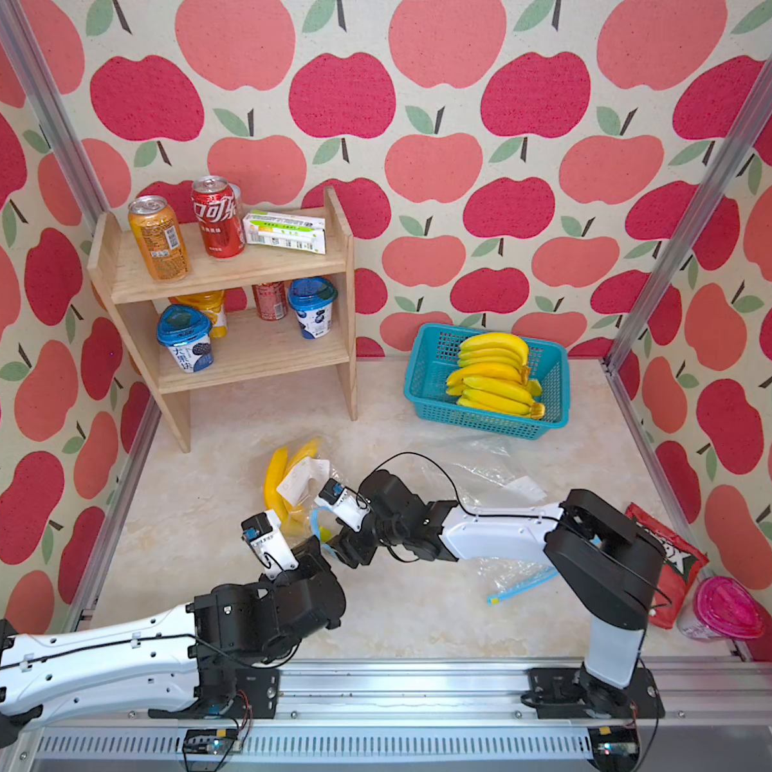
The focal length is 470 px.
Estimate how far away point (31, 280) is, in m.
0.75
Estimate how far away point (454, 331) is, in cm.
116.0
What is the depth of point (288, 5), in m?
0.73
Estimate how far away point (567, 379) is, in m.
1.05
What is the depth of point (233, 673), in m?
0.68
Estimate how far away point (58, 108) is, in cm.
80.1
